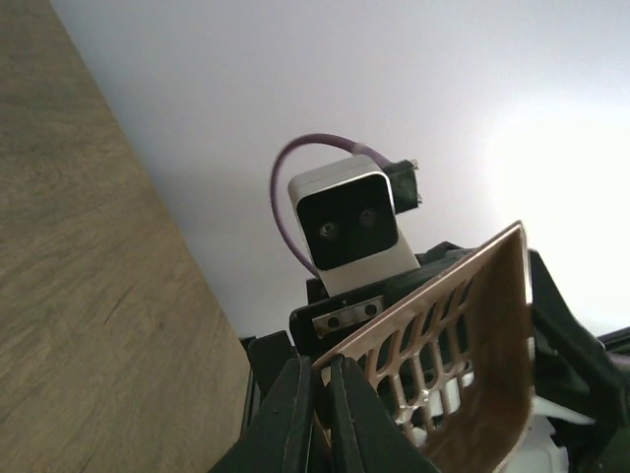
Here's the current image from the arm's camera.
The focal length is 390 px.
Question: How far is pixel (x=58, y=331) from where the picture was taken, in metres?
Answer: 0.282 m.

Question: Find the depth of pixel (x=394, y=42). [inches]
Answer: 20.7 in.

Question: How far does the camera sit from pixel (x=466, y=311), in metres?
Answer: 0.144 m.

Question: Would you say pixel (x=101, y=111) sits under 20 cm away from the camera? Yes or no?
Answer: No.

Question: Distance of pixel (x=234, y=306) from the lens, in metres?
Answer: 0.659 m.

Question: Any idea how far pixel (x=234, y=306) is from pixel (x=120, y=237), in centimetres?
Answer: 28.7 cm.

